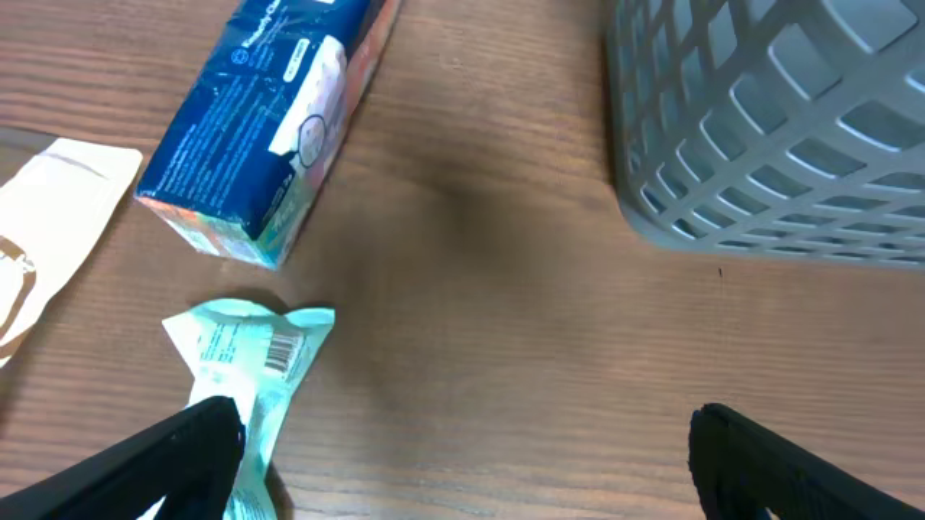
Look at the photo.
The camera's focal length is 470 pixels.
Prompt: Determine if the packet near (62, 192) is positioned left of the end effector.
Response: yes

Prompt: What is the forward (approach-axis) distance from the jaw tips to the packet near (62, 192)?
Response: 0.169 meters.

